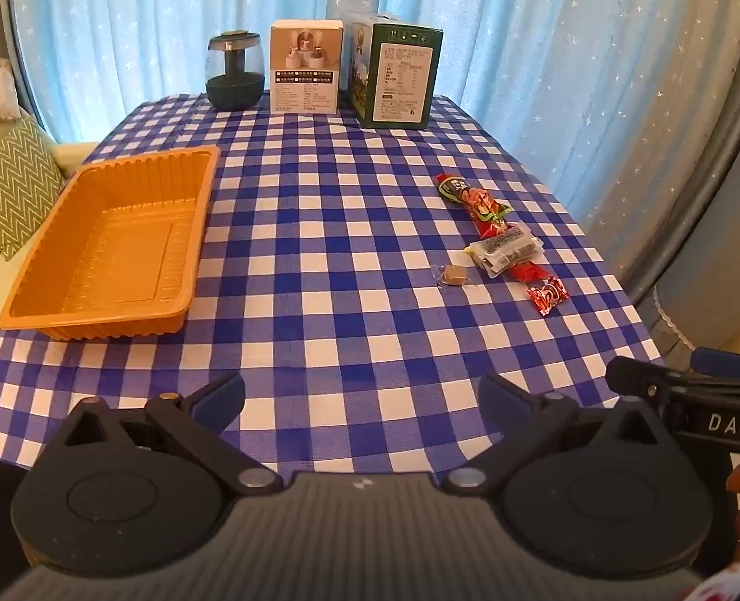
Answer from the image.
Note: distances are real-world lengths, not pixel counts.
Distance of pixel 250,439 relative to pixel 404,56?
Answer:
Approximately 610 millimeters
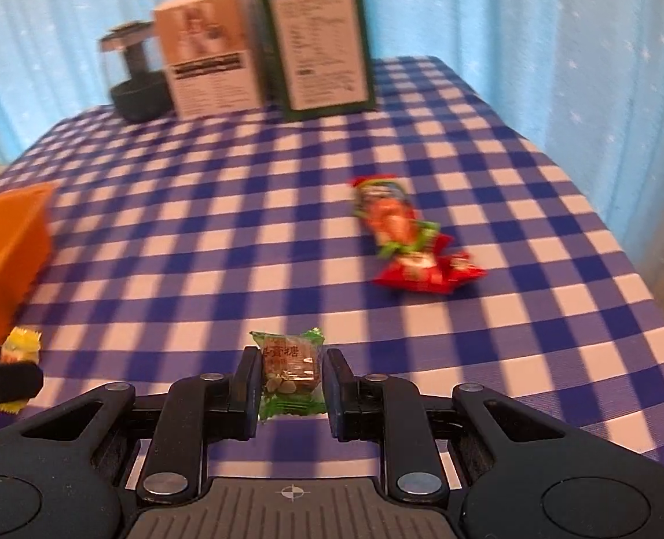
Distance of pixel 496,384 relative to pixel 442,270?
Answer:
Approximately 89 millimeters
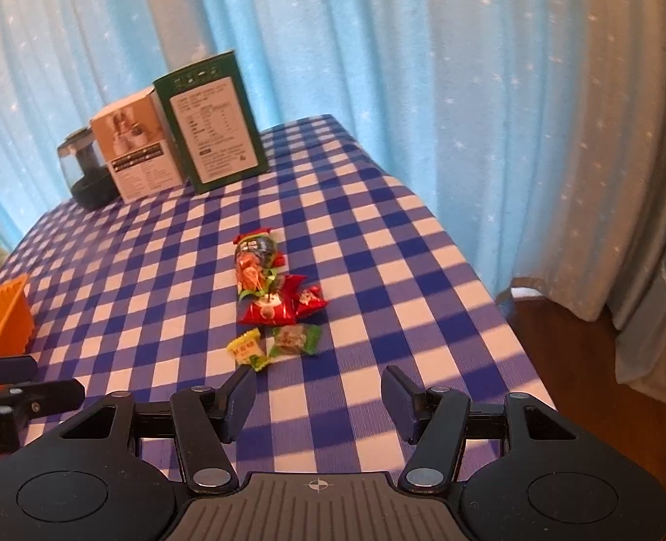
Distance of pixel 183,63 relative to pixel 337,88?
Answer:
Approximately 354 millimeters
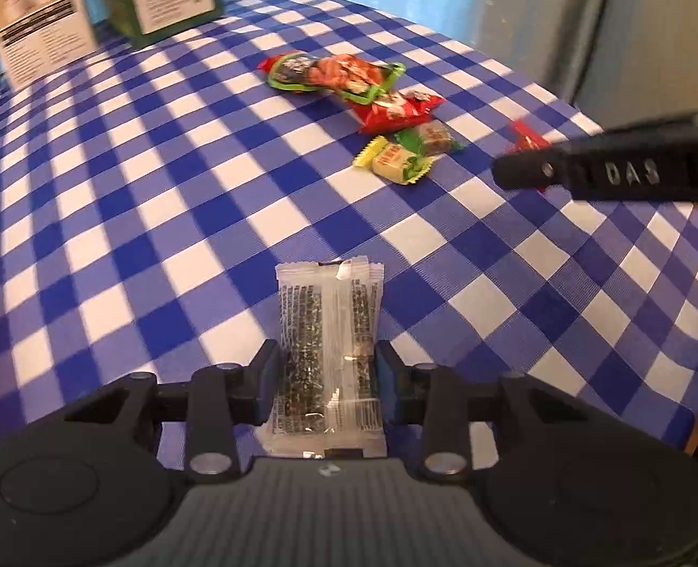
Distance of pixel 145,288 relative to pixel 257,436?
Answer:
Approximately 107 millimeters
